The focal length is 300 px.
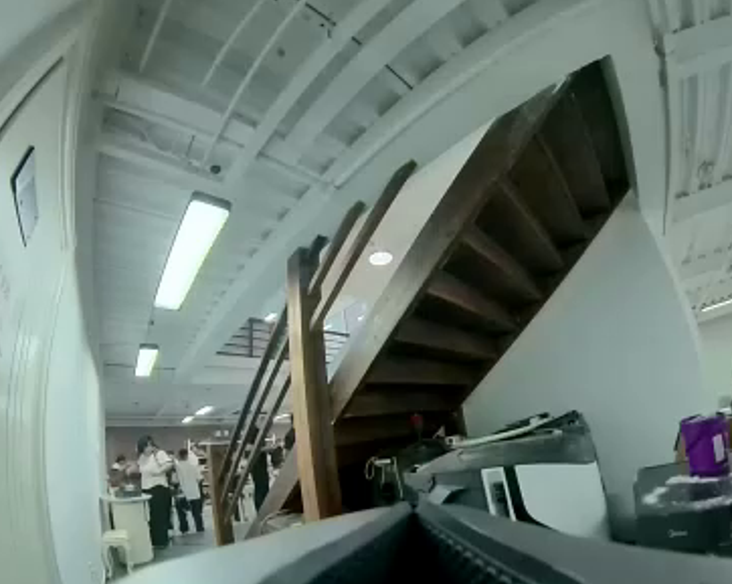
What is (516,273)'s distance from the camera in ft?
5.29

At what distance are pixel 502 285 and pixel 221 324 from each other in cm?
245.5

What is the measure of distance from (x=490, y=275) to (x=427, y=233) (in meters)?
0.50

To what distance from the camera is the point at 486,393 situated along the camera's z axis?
6.804 ft

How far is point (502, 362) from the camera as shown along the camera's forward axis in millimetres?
2044

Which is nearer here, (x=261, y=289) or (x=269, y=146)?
(x=269, y=146)

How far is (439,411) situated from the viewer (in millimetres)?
2105

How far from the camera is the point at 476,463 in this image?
832 mm

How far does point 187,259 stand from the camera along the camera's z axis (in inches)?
64.60

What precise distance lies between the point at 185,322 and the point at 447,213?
9.512 ft

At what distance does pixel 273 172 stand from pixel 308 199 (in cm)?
23.7

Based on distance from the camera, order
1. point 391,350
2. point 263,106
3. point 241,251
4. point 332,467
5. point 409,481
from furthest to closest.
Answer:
point 241,251, point 391,350, point 332,467, point 263,106, point 409,481

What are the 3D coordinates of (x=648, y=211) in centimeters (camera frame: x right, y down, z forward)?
(193.3, -67.9, 163.7)

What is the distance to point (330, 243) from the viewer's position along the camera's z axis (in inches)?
66.98

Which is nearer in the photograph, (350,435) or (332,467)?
(332,467)

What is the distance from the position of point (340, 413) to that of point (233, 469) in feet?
5.02

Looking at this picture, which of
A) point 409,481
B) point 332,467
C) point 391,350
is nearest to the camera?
point 409,481

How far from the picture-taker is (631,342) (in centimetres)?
145.9

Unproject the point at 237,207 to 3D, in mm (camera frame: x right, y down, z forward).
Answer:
(-774, -527, 1827)

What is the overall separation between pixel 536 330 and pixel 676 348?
3.059 ft

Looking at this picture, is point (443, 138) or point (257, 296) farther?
point (257, 296)

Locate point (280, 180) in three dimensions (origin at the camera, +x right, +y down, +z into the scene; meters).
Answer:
(-0.481, -0.628, 1.704)

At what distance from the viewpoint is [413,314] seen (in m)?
1.53
